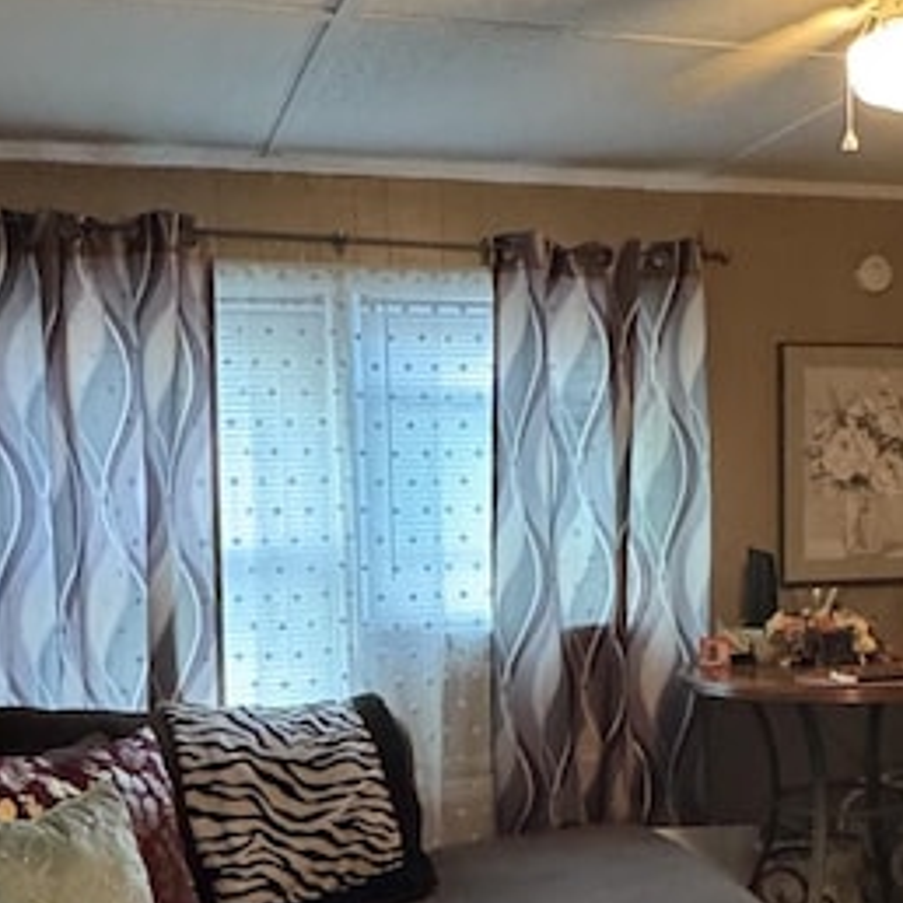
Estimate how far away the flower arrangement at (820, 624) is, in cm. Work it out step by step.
Opposite edges: (758, 648), (880, 651)
Physical size ≈ 34.0 cm
Size in the image = √((880 − 758)² + (651 − 648)²) = 122 px
Focal length ≈ 1440 px
Distance from the camera = focal length × physical size / size in the image = 1440 × 34.0 / 122 = 401.3 cm
